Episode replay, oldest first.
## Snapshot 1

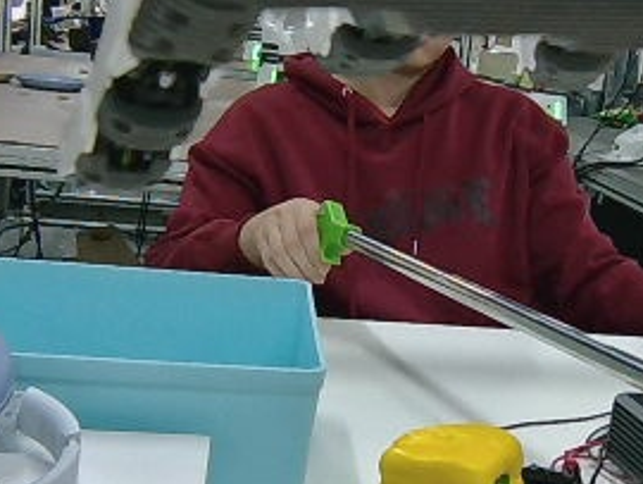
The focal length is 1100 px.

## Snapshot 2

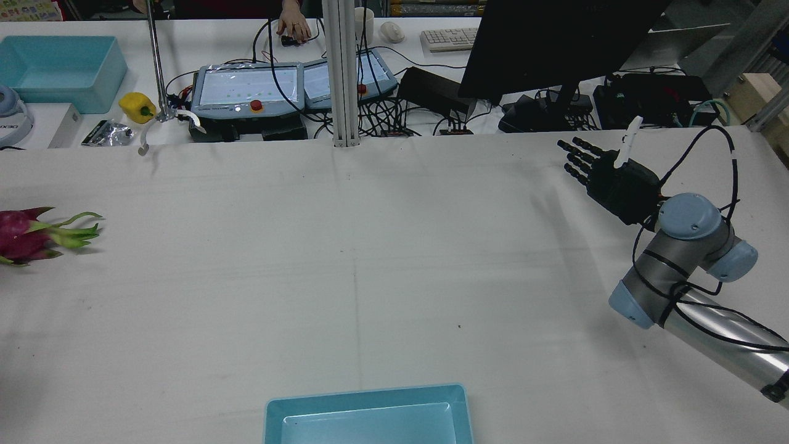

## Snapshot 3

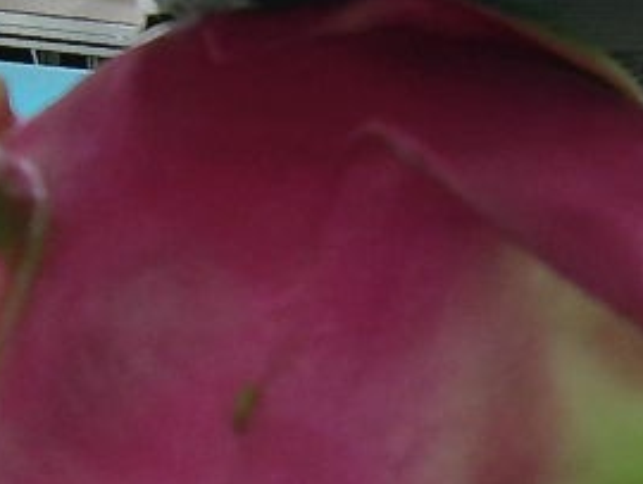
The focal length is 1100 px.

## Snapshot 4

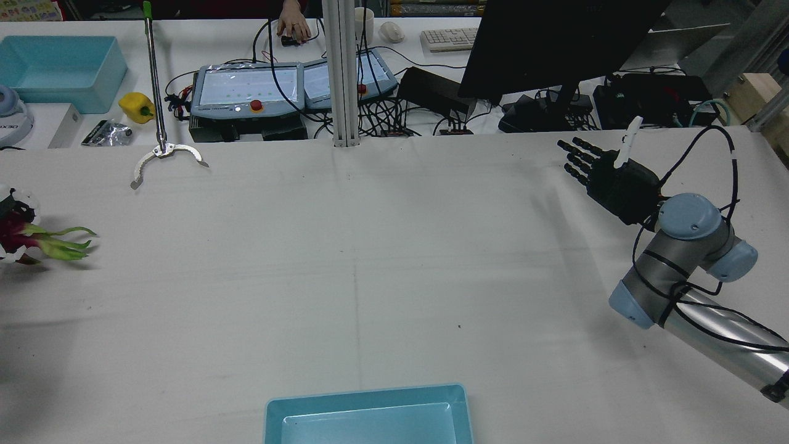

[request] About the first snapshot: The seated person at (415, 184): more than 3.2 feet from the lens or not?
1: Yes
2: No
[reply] 1: Yes
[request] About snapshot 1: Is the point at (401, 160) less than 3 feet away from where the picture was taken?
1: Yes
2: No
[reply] 2: No
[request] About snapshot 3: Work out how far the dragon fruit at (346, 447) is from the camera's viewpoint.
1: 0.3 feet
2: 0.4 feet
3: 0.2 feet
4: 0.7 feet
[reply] 1: 0.3 feet
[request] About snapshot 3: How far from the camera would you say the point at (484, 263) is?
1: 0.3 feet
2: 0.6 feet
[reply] 1: 0.3 feet
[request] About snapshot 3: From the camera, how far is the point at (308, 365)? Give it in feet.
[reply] 0.3 feet
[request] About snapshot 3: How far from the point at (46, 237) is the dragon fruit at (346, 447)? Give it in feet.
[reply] 0.1 feet
